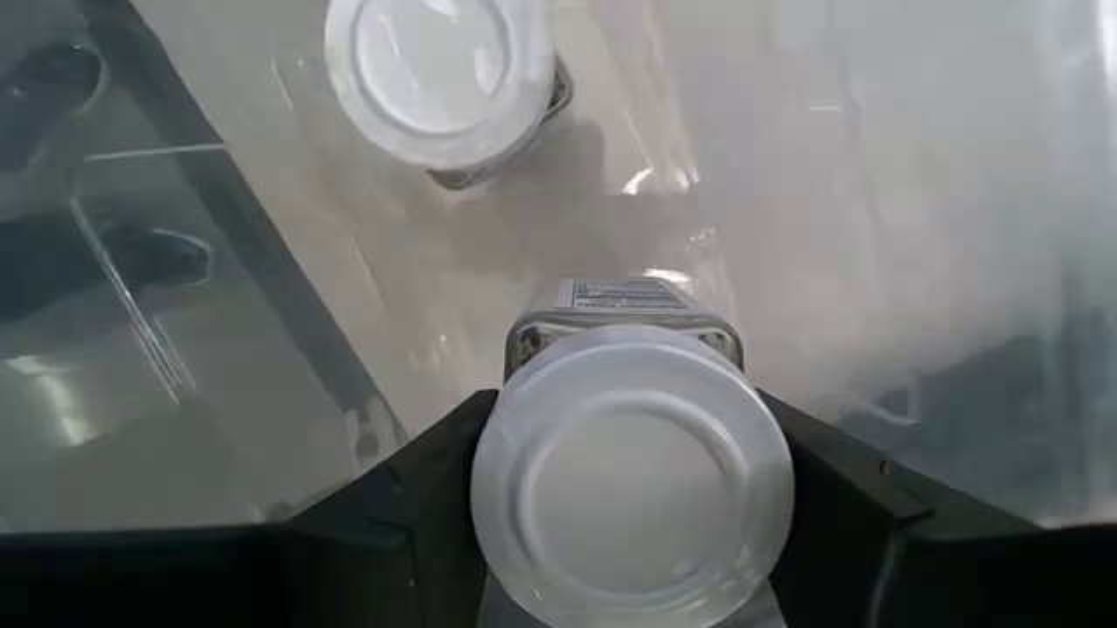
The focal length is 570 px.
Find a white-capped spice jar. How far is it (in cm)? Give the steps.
Position in the image: (630, 471)
Edges: (472, 476), (793, 476)
Size in the image = 793 - 472 = 321 px
True size ≈ 4.5 cm
Distance from the camera = focal length · true size / size in the image = 570 · 4.5 / 321 = 8.0 cm
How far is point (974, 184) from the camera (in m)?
0.230
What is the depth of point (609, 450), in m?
0.078
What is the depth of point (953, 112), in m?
0.222
